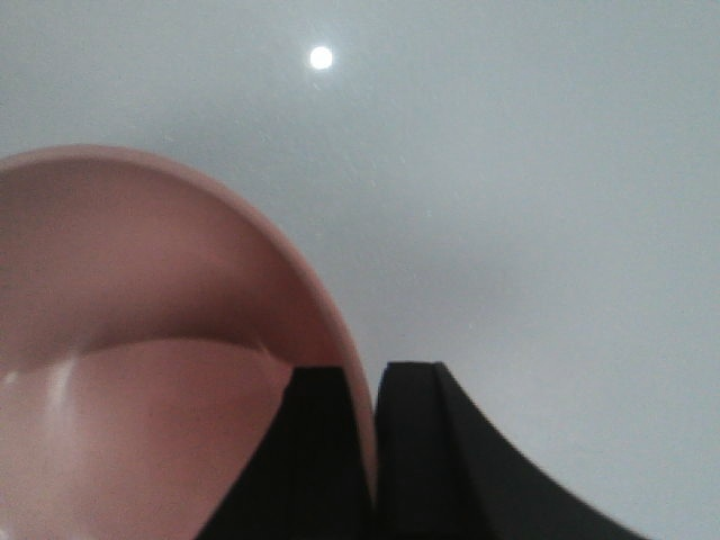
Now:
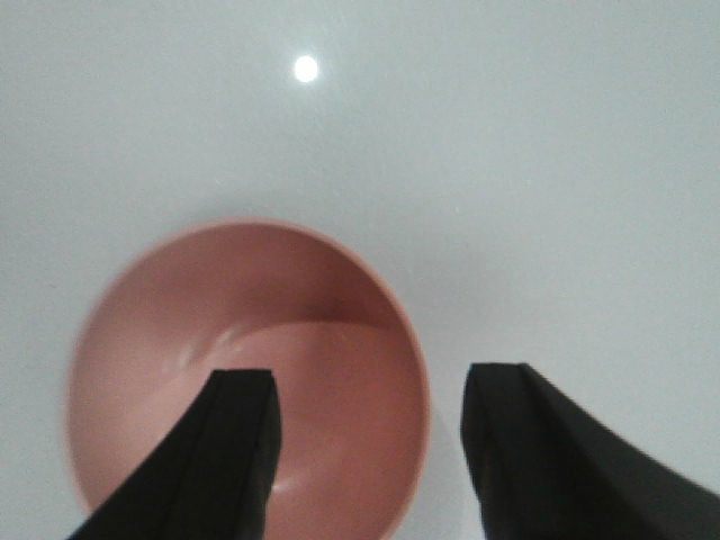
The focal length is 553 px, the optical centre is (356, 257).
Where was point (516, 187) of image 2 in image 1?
[567, 214]
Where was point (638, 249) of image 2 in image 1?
[692, 299]
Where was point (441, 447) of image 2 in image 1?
hidden
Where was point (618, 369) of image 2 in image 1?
[655, 429]
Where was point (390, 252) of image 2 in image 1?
[420, 270]
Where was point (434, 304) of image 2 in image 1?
[462, 333]
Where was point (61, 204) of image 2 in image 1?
hidden
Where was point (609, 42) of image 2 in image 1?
[685, 67]
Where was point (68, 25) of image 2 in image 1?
out of view
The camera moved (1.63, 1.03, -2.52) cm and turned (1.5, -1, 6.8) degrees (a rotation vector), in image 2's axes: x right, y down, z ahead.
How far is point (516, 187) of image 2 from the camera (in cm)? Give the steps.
Same point in image 1: (567, 214)
Lens distortion: small
Corrected for the turn = (567, 214) rotated by (-1.5, 1, -6.8) degrees = (572, 203)
Disparity in x = 572 - 516 = 56 px
Pixels from centre = 572 - 356 = 216 px
Depth = (focal length * move right - pixels from centre * move ahead) / disparity = (553 * 1.63 - 216 * (-2.52)) / 56 = (901.39 - (-544.32)) / 56 = 1445.71 / 56 = 25.8 cm
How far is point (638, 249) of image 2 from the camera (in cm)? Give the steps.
Same point in image 1: (692, 299)
Lens distortion: small
Corrected for the turn = (692, 299) rotated by (-1.5, 1, -6.8) degrees = (709, 273)
Disparity in x = 709 - 638 = 71 px
Pixels from centre = 709 - 356 = 353 px
Depth = (focal length * move right - pixels from centre * move ahead) / disparity = (553 * 1.63 - 353 * (-2.52)) / 71 = (901.39 - (-889.56)) / 71 = 1790.95 / 71 = 25.2 cm
